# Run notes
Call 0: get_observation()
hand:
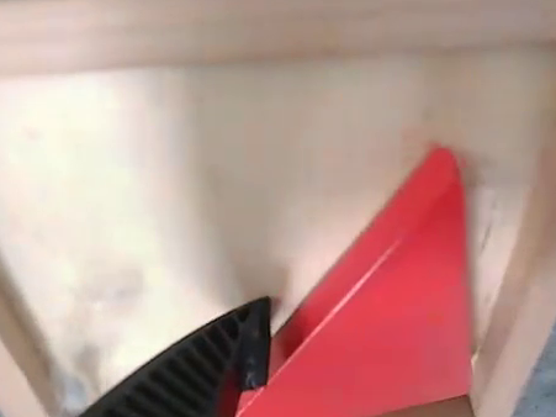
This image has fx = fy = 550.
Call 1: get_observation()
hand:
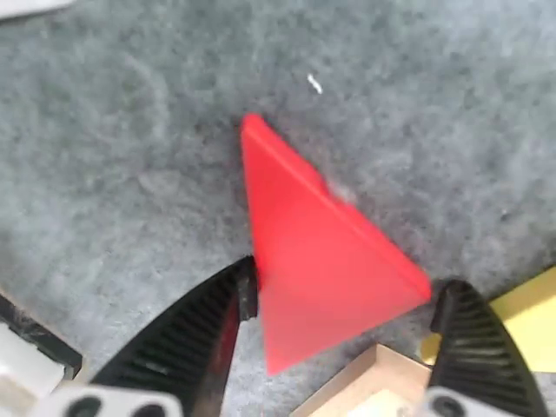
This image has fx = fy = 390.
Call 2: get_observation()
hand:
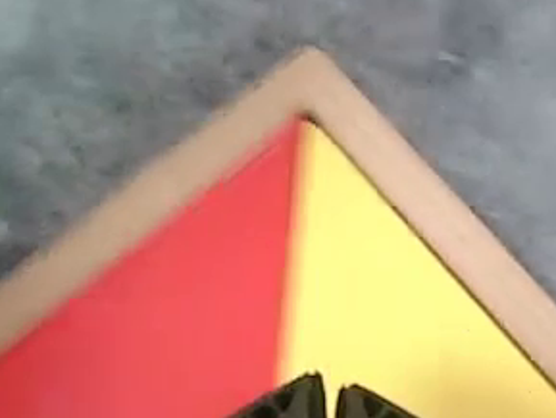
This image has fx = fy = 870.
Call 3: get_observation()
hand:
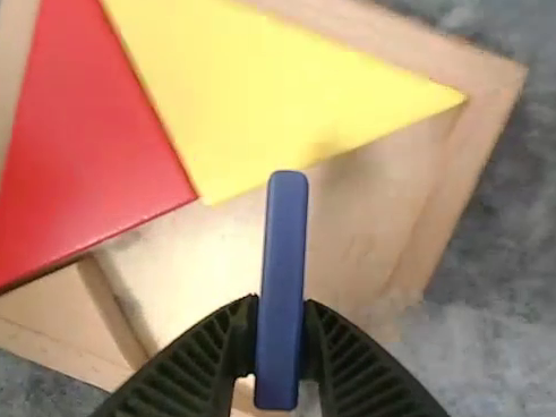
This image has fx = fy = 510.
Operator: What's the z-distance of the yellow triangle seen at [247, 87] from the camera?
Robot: I'd say 126 mm.
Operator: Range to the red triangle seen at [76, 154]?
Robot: It's roughly 138 mm from the lens.
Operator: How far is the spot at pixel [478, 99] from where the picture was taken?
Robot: Around 118 mm.
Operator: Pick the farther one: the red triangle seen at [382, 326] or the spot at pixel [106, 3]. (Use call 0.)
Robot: Probably the red triangle seen at [382, 326].
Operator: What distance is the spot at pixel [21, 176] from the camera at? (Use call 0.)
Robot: I'd estimate 92 mm.
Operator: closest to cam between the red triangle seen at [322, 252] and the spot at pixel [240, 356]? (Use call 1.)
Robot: The red triangle seen at [322, 252], I think.
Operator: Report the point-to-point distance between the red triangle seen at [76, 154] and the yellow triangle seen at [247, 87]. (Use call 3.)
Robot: Around 49 mm.
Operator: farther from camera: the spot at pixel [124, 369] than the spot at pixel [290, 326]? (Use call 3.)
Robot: Yes
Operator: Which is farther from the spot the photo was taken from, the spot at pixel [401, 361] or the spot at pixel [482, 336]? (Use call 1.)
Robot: The spot at pixel [401, 361] sits farther back.
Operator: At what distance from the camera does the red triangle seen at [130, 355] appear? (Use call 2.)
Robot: Roughly 167 mm.
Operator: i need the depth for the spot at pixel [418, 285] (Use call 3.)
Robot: About 128 mm from the camera.
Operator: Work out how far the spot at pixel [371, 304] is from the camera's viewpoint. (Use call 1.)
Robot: Approximately 115 mm.
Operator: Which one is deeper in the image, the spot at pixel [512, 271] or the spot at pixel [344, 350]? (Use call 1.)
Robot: The spot at pixel [344, 350] is further away.
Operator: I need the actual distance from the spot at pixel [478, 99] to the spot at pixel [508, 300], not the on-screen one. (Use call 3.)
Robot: My estimate is 56 mm.
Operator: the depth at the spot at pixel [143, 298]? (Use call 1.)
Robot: Maybe 146 mm.
